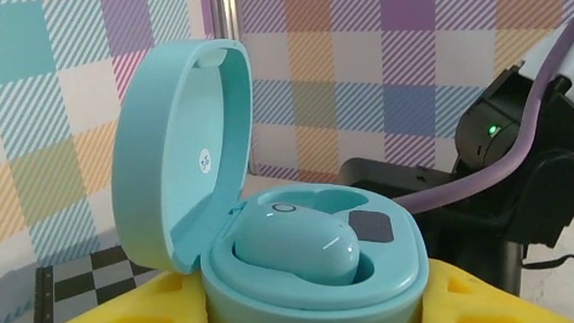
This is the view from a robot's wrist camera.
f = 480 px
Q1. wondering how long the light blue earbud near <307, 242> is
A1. roughly 20 millimetres

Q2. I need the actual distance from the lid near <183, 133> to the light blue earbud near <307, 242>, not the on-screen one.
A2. roughly 31 millimetres

